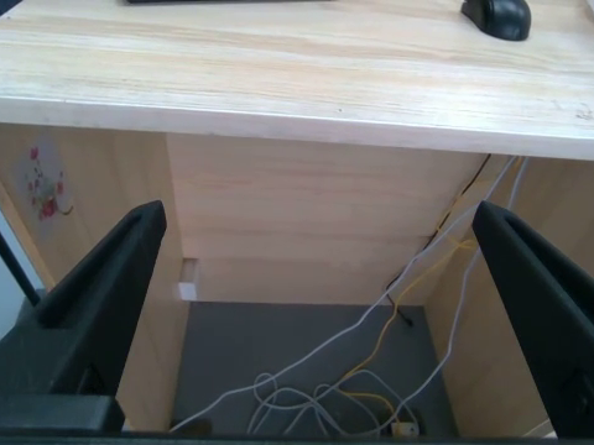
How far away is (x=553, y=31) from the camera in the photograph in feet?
1.426

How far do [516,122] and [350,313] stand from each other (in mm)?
941

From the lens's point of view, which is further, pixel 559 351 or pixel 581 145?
pixel 581 145

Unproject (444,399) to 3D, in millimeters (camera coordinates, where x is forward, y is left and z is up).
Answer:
(1083, -387, -470)

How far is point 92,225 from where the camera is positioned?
45.9 cm

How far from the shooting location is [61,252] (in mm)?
392

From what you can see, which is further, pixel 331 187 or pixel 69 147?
pixel 331 187

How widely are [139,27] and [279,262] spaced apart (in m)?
0.778

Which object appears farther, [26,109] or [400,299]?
[400,299]

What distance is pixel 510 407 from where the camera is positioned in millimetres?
859

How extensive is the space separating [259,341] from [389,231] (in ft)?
1.493

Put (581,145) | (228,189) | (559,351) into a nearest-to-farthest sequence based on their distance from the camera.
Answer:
(559,351), (581,145), (228,189)

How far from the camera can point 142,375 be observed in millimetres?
740

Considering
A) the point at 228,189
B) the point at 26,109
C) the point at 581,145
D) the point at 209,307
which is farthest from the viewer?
the point at 209,307

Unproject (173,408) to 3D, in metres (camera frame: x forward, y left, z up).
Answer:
(0.990, 0.302, -0.455)

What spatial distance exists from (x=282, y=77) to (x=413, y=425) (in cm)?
99.2

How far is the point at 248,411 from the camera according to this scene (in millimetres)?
1006

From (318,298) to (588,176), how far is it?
0.737 m

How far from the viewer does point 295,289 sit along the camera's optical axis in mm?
1175

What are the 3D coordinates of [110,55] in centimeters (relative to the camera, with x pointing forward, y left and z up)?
(32.8, 14.9, 13.3)

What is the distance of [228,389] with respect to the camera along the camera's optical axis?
102.8 centimetres

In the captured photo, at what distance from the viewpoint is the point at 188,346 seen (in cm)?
108.1

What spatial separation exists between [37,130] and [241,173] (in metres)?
0.529
